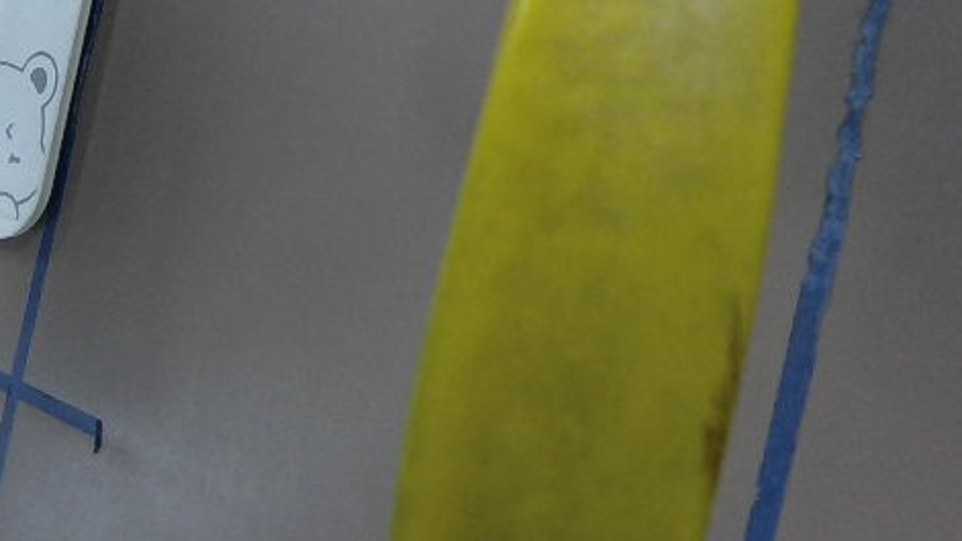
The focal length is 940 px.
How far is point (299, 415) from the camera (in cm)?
43.7
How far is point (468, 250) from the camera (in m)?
0.13
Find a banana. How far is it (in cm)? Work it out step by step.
Location: (599, 284)
Edge pixels: (473, 150), (770, 214)
Size in pixels = sqrt((770 - 473)^2 + (214 - 150)^2) = 304 px
Real size: about 4.0 cm
Distance from the camera = focal length * real size / size in pixels = 940 * 4.0 / 304 = 12.4 cm
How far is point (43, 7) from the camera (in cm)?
56.0
